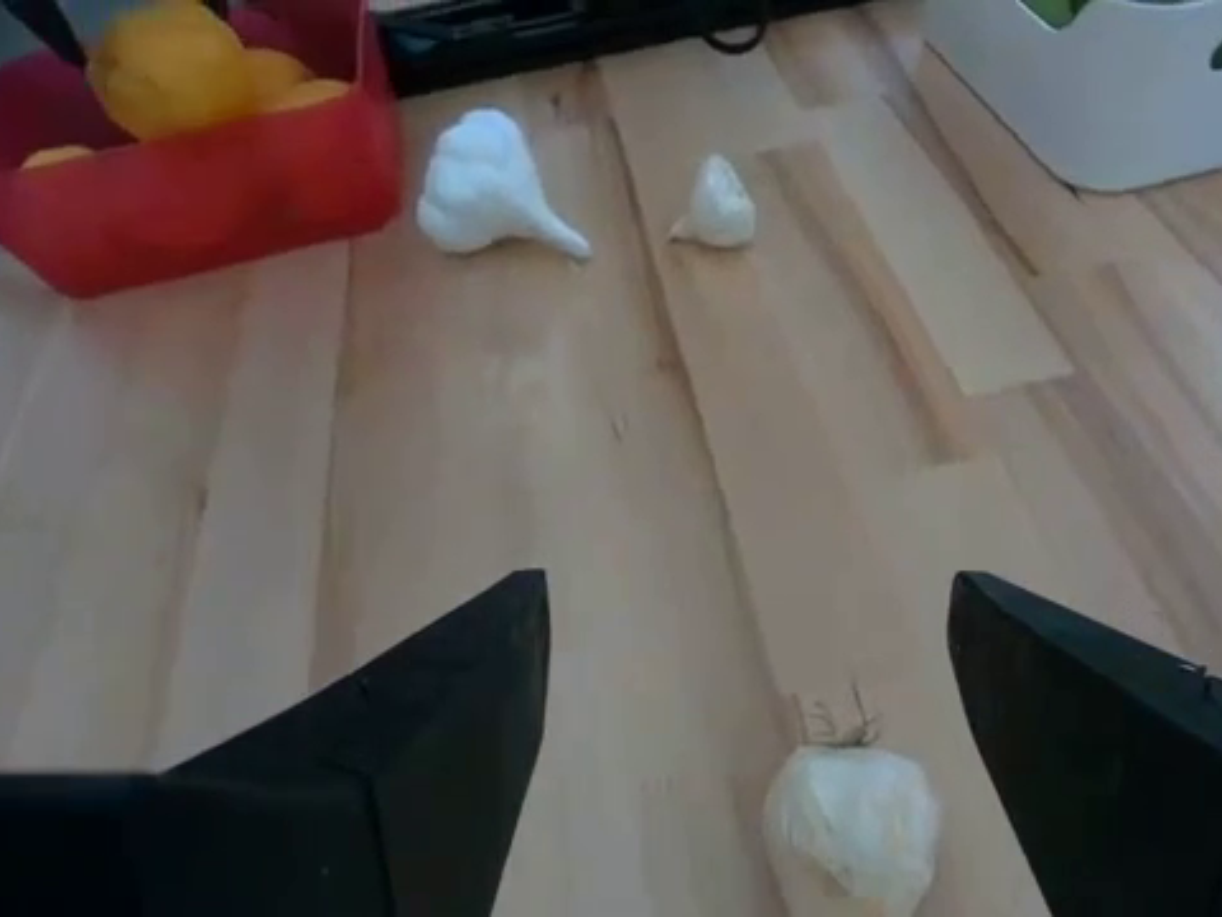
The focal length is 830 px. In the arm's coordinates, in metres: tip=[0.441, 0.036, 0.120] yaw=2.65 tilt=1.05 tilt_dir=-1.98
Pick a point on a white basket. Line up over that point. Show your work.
White basket: at (1108, 90)
Spot straight below the gripper: (795, 812)
Offset right in the image ~ 0.144 m
Offset up in the image ~ 0.259 m
Image right, in the arm's axes = (cos(yaw), sin(yaw)) = (cos(2.65), sin(2.65)) = (-0.882, 0.472)
Image up, in the arm's axes = (-sin(yaw), cos(yaw)) = (-0.472, -0.882)
Move = offset right * image right + offset up * image up = 0.144 * (-0.882, 0.472) + 0.259 * (-0.472, -0.882) = (-0.249, -0.160) m
New position = tip + move = (0.441, 0.036) + (-0.249, -0.160) = (0.192, -0.124) m
Distance to move = sqrt((-0.249)**2 + (-0.160)**2) = 0.296 m
Lined up before moving (within 0.02 m)? 0.296 >= 0.02, so no
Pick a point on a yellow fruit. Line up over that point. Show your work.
Yellow fruit: at (169, 67)
Spot straight below the gripper: (795, 812)
Offset right in the image ~ -0.226 m
Offset up in the image ~ 0.280 m
Image right, in the arm's axes = (cos(yaw), sin(yaw)) = (cos(2.65), sin(2.65)) = (-0.882, 0.472)
Image up, in the arm's axes = (-sin(yaw), cos(yaw)) = (-0.472, -0.882)
Move = offset right * image right + offset up * image up = -0.226 * (-0.882, 0.472) + 0.280 * (-0.472, -0.882) = (0.067, -0.354) m
New position = tip + move = (0.441, 0.036) + (0.067, -0.354) = (0.508, -0.318) m
Distance to move = sqrt(0.067**2 + (-0.354)**2) = 0.360 m
Lined up before moving (within 0.02 m)? 0.360 >= 0.02, so no
